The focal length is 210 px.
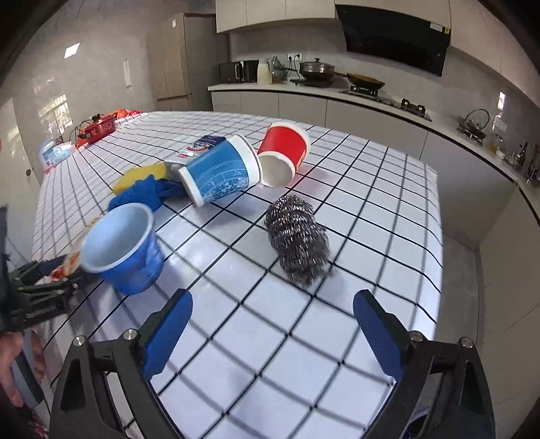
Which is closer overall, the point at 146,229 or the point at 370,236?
the point at 146,229

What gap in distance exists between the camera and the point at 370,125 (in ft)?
3.818

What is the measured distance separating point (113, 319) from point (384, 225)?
0.963 feet

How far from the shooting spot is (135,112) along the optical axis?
77.4cm

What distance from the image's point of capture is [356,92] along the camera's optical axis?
1194 mm

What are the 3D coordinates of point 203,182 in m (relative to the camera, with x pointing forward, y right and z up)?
(0.208, -0.074, 0.054)

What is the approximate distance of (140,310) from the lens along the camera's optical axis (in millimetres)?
145

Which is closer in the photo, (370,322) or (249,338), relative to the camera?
(370,322)

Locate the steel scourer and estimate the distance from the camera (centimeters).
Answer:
(297, 236), 15.7 centimeters

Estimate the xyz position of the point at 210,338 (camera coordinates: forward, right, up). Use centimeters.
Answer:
(13.4, -4.6, -7.7)

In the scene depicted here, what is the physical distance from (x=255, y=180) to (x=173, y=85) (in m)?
2.279

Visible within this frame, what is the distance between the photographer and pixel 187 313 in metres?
0.100

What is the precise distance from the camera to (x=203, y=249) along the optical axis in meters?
0.192

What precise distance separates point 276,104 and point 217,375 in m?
1.770

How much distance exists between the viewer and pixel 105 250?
6.07 inches

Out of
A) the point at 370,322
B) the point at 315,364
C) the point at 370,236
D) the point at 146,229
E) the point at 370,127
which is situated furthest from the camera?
the point at 370,127

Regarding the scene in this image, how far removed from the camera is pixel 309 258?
6.06 inches

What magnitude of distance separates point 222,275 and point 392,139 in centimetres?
144.9
